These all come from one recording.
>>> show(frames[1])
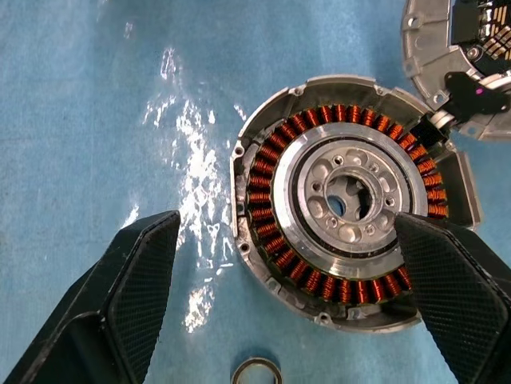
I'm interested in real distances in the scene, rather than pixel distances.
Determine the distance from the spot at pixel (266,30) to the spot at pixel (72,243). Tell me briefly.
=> Around 13.3 cm, point to point.
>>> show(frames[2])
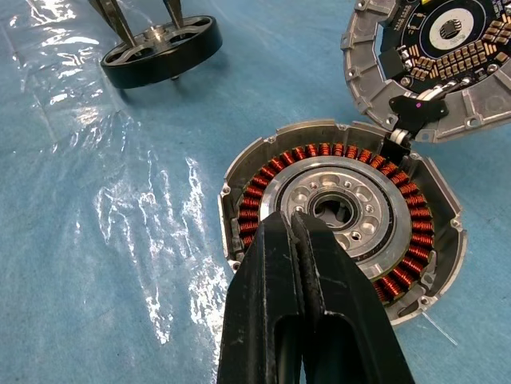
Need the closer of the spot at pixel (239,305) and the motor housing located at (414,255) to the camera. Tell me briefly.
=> It looks like the spot at pixel (239,305) is nearer.
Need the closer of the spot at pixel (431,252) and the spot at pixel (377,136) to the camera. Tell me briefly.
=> Going with the spot at pixel (431,252).
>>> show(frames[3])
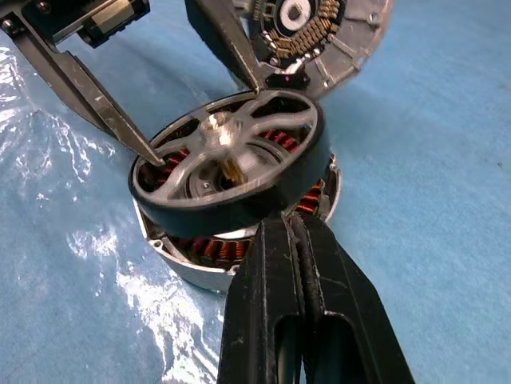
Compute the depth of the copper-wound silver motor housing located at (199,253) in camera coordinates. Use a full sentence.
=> The copper-wound silver motor housing located at (199,253) sits about 12.1 cm away.
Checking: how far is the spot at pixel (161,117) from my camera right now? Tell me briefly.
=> 20.7 cm from the camera.
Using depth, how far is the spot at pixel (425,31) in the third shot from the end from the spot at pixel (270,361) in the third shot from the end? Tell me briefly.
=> Best guess: 14.1 cm.
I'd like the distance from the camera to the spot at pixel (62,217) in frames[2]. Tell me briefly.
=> Roughly 16.0 cm.
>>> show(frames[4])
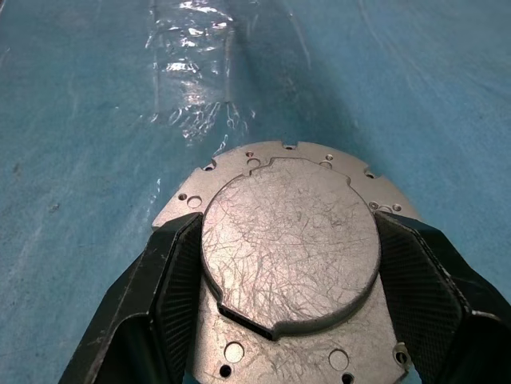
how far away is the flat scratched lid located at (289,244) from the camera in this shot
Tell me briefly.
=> Estimated at 8.7 cm.
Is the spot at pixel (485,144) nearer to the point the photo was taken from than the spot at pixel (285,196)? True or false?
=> false
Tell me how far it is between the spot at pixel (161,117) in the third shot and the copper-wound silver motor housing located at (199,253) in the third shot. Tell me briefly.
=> 12.0 cm or so.
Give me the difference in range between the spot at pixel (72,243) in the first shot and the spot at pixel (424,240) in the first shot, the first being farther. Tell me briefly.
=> By about 3.8 cm.
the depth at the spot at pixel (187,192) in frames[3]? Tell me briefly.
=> Around 11.9 cm.
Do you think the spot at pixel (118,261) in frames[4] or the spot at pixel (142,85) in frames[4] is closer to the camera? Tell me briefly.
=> Pretty sure it's the spot at pixel (118,261) in frames[4].
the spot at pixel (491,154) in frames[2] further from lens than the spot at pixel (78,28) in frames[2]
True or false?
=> false
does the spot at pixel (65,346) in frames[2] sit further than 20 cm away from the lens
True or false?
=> false
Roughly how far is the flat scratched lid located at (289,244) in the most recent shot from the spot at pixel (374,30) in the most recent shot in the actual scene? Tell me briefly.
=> I'd say 21.3 cm.
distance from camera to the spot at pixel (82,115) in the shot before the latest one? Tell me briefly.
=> Around 11.9 cm.
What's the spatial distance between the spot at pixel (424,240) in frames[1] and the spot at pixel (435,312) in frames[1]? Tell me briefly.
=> They're about 1.9 cm apart.
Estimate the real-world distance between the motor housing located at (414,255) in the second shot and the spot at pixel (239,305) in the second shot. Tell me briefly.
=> Best guess: 8.2 cm.
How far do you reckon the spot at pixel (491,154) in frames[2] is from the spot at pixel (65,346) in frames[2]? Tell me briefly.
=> Estimated: 22.4 cm.
